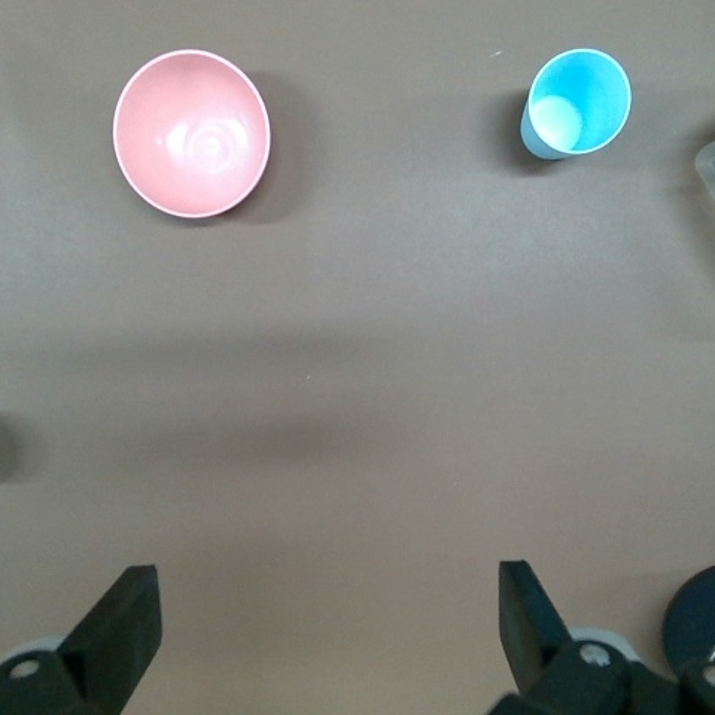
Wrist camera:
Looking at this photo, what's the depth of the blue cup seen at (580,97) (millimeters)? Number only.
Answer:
487
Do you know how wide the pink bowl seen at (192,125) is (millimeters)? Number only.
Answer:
133
